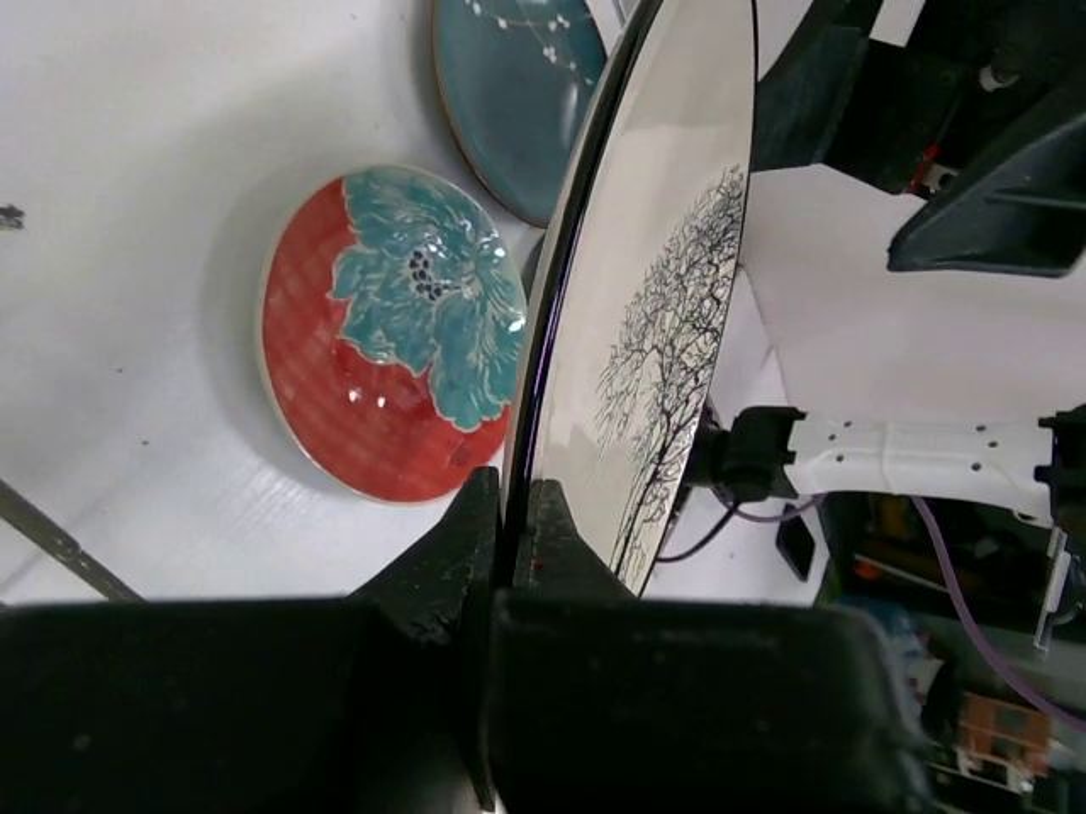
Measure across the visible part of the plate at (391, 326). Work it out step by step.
Physical span ≈ 20.7 cm
Edge pixels: (361, 493), (418, 170)
Span in the image = sqrt((418 - 361)^2 + (493 - 170)^2) = 328 px
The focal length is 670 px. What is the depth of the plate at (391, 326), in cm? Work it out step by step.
Depth = focal length * physical span / span in the image = 670 * 20.7 / 328 = 42.3 cm
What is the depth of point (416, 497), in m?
0.433
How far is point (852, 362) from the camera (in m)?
0.881
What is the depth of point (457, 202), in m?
0.454
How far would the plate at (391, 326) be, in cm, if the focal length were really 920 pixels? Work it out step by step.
Depth = focal length * physical span / span in the image = 920 * 20.7 / 328 = 58.1 cm
